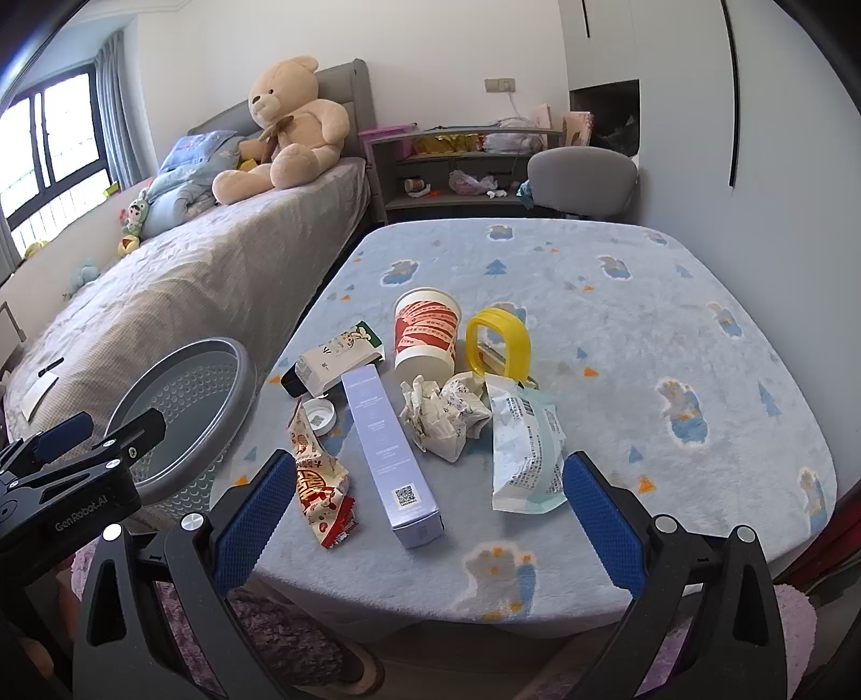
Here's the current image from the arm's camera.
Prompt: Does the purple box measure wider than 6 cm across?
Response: Nope.

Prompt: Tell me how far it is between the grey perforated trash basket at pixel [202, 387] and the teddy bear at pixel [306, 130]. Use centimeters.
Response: approx 147.4 cm

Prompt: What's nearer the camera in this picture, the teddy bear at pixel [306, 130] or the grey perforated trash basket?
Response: I'd say the grey perforated trash basket.

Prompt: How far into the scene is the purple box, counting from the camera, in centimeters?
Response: It's about 19.1 cm away.

